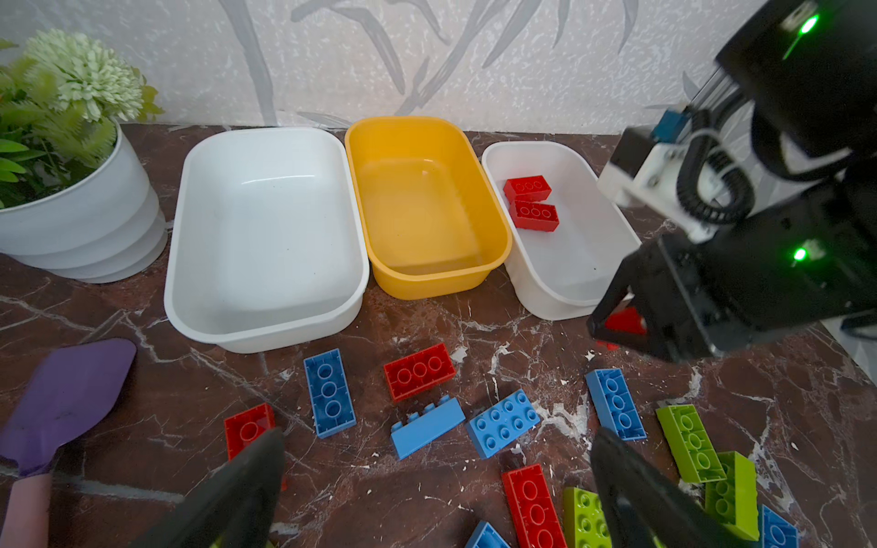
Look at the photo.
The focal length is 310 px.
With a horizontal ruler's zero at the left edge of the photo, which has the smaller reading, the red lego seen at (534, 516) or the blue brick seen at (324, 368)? the blue brick
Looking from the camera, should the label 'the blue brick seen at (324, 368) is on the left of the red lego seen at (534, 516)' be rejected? no
